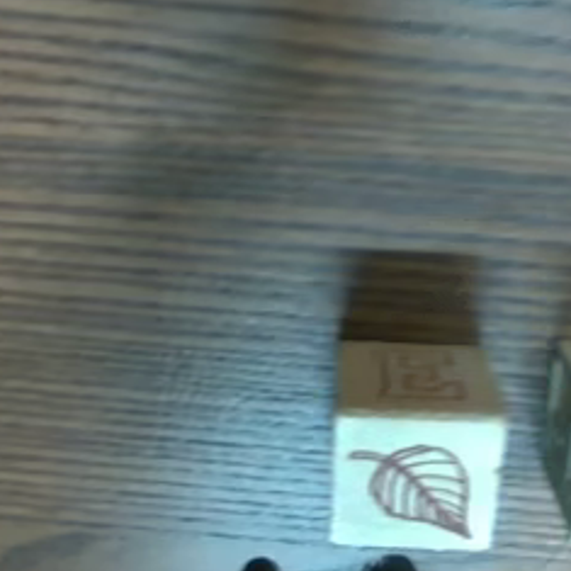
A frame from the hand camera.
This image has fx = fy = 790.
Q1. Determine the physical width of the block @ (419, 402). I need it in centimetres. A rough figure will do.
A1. Probably around 3 centimetres.

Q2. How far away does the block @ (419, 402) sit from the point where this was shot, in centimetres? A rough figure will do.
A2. 14 centimetres.

